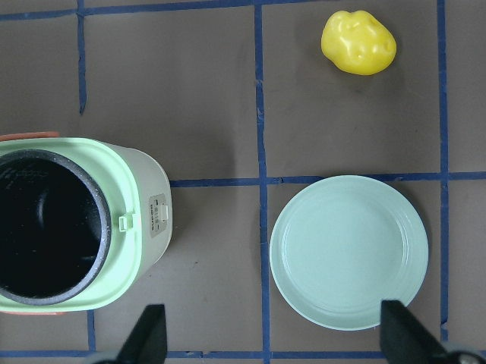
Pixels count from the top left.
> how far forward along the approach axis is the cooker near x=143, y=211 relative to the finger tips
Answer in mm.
Approx. 180 mm.
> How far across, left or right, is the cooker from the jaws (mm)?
109 mm to the left.
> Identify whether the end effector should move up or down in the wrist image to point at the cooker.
Up, in the image.
